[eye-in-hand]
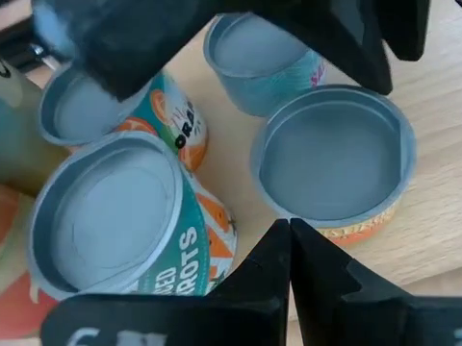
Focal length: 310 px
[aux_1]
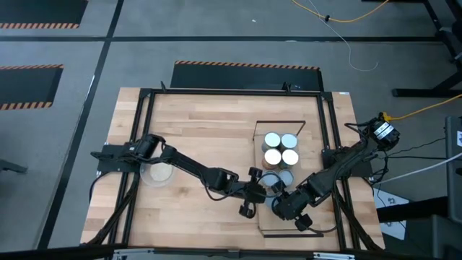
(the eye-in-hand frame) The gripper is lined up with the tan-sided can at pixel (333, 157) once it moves 2.0 cm to the right and 1.9 cm up.
